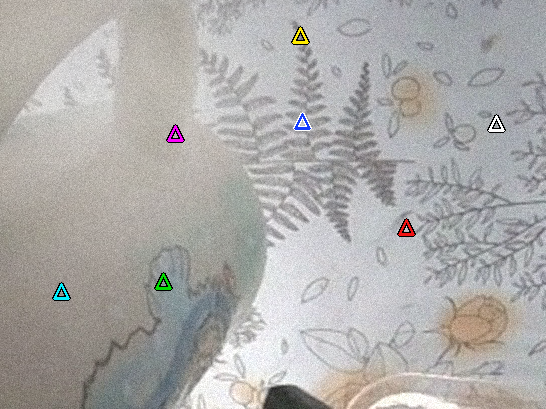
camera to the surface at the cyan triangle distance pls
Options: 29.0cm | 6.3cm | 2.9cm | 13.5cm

13.5cm

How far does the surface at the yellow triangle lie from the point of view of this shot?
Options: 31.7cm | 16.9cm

31.7cm

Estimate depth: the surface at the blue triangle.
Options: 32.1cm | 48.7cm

32.1cm

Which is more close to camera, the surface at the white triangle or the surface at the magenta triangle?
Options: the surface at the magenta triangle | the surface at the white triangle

the surface at the magenta triangle

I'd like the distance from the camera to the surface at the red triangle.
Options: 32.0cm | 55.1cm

32.0cm

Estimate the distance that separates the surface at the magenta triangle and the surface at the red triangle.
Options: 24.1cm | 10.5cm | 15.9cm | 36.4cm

15.9cm

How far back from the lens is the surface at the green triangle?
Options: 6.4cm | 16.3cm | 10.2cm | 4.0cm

16.3cm

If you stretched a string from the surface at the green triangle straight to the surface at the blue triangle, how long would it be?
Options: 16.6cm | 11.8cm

16.6cm

